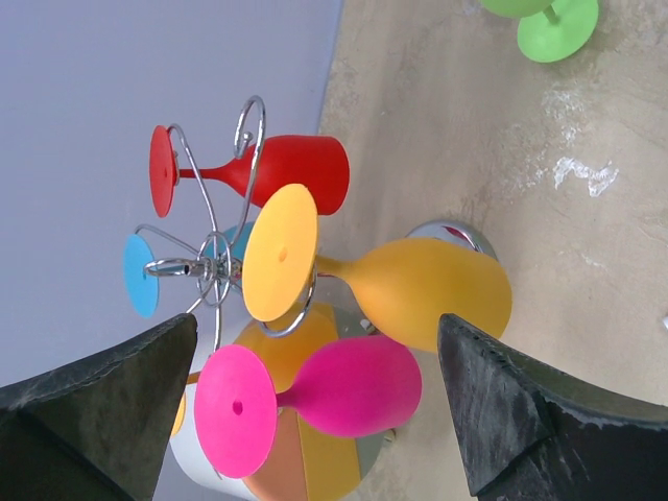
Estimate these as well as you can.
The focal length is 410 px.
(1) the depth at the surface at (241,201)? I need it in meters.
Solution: 0.683
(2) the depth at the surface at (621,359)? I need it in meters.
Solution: 0.385
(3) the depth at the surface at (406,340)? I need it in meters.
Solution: 0.263
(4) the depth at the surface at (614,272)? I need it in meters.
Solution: 0.393
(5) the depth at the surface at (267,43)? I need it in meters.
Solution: 0.653
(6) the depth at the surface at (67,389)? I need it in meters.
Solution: 0.078
